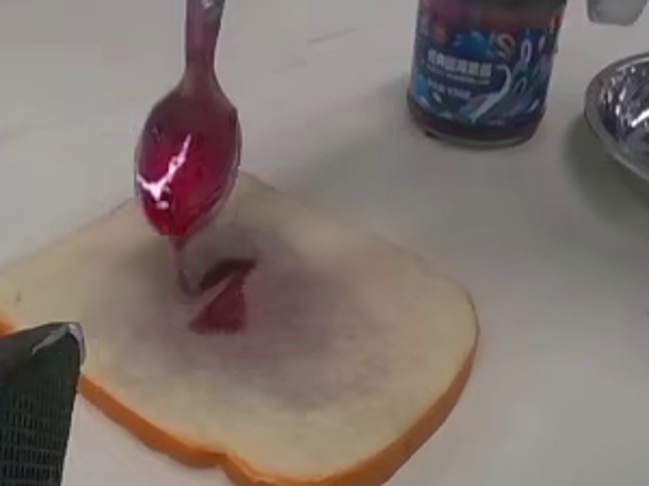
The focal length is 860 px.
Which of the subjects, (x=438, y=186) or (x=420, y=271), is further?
(x=438, y=186)

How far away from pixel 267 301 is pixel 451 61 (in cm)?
13.8

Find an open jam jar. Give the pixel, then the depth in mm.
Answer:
(487, 55), 331 mm

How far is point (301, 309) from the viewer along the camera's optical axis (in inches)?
9.99

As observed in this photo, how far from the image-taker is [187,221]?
8.88 inches

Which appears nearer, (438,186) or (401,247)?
(401,247)

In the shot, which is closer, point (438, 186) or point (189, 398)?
point (189, 398)

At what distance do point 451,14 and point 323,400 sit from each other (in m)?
0.17

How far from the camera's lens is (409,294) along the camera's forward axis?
0.26 m

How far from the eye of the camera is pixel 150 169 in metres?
0.22

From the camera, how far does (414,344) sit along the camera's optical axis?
0.25 m

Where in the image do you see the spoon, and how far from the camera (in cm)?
(195, 78), 22.4 cm

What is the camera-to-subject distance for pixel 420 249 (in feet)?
0.98

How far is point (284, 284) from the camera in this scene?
0.26 m

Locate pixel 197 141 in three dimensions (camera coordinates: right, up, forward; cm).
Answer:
(-3.3, 2.6, 22.4)

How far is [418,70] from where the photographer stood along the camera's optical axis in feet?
1.16

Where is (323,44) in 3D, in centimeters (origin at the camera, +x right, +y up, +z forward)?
(-0.1, 9.8, 42.5)

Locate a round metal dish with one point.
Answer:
(630, 128)

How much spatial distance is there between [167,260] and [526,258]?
0.403ft

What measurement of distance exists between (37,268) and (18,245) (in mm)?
36
